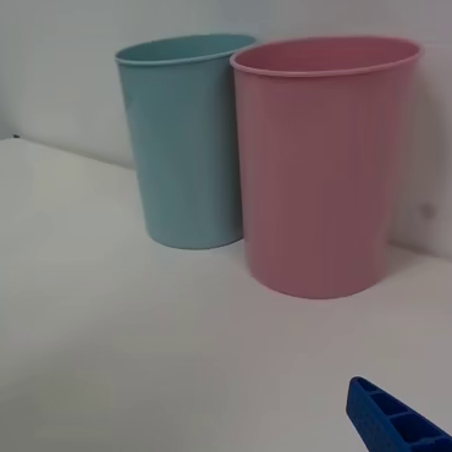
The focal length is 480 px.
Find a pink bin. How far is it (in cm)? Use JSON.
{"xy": [320, 144], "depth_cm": 39.9}
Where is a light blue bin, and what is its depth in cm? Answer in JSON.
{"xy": [180, 109], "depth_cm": 49.4}
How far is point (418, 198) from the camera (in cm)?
51.4
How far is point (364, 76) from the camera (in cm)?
36.2
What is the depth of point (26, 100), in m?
0.994
